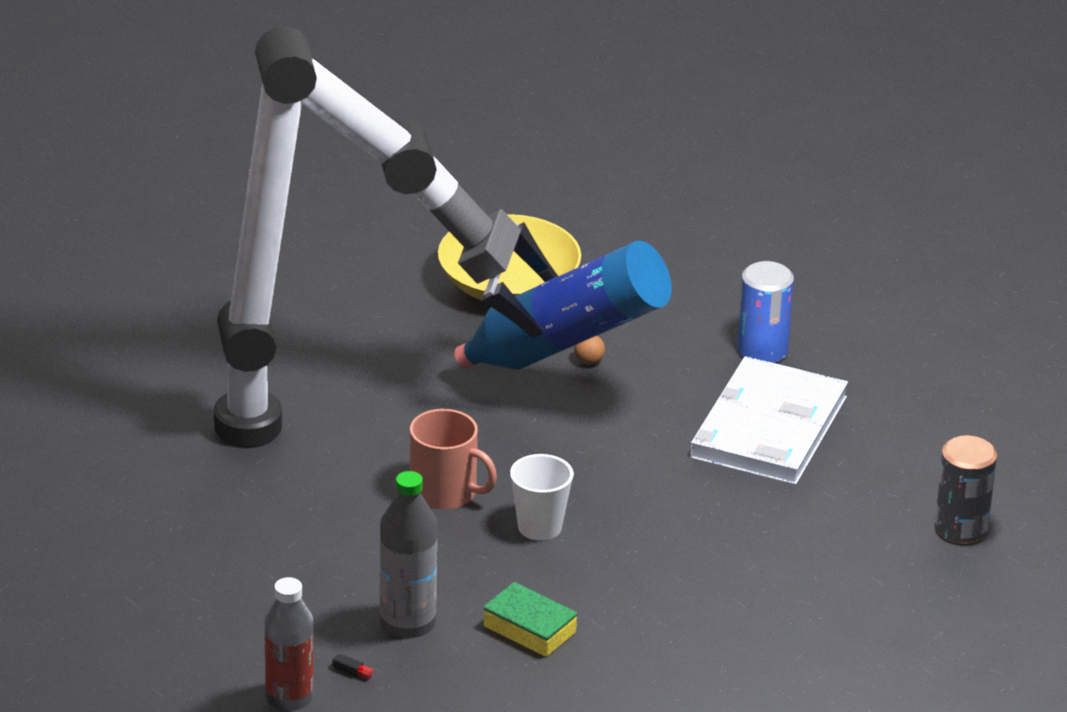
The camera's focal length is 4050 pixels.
Prompt: depth from camera for the surface at column 865, row 385
No need to be exact.
Response: Roughly 5.2 meters

Prompt: distance camera the sponge seen at column 529, row 619
No need to be exact.
Response: Roughly 4.8 meters

Prompt: Say how far the bottle seen at column 573, row 308 is from the ball seen at column 590, row 351. No need to be exact.
Response: Roughly 0.2 meters

Prompt: So how far away from us is the ball seen at column 590, row 351 in this picture? No need to be exact.
Response: Roughly 5.2 meters

Prompt: Depth ordering question: the surface at column 456, row 4 in front of the surface at column 433, row 413 relative to the camera? (yes/no)
Response: No

Prompt: please estimate depth for the bottle seen at column 573, row 308
No need to be exact.
Response: Roughly 5.0 meters

Prompt: is the surface at column 839, row 569 closer than 2 meters to the camera
(yes/no)
Response: No

